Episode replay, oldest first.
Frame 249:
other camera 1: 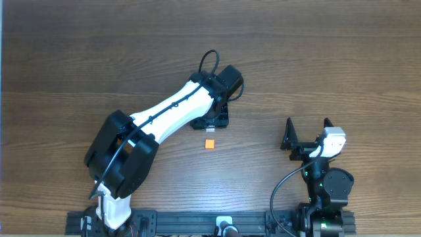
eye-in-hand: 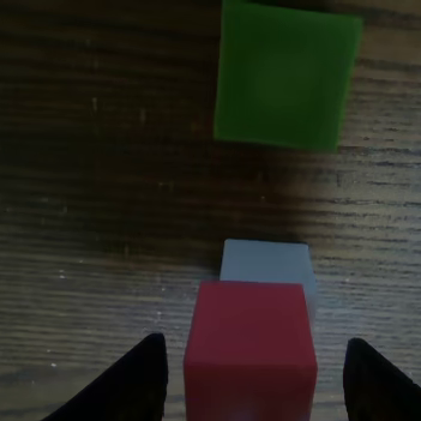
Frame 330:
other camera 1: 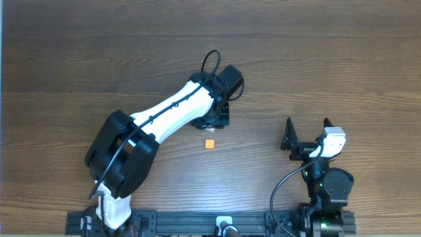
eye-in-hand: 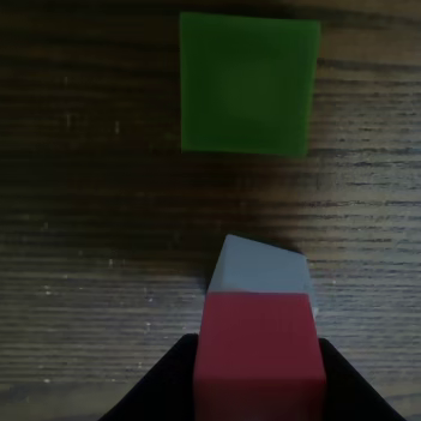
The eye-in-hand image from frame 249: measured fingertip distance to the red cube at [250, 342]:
22 millimetres
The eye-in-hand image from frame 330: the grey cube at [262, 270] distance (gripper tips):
25 millimetres
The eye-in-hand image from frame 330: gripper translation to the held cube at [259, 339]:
right by 2 millimetres, up by 16 millimetres, back by 9 millimetres
